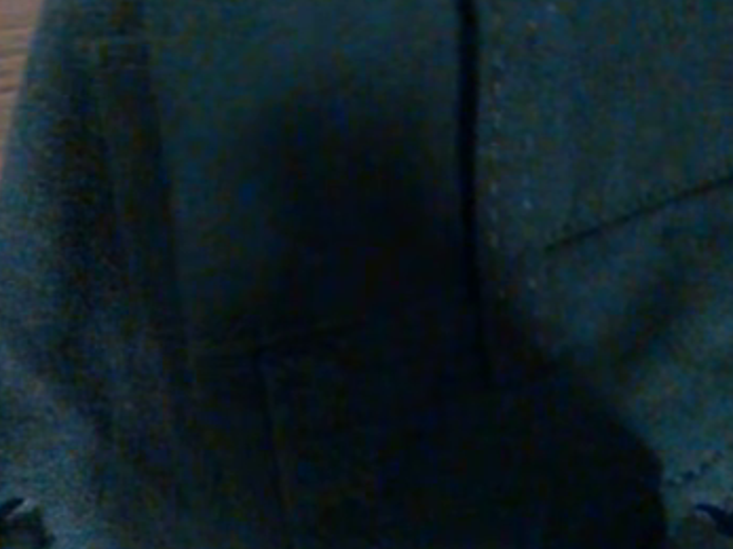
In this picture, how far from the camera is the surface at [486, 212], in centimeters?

approximately 13.4 cm

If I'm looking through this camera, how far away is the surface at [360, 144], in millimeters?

approximately 125 mm

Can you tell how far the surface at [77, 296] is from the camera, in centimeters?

approximately 11.7 cm

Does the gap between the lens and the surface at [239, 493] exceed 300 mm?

no

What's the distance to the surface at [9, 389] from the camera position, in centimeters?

approximately 11.5 cm

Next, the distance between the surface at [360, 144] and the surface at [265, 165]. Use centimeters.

approximately 1.8 cm

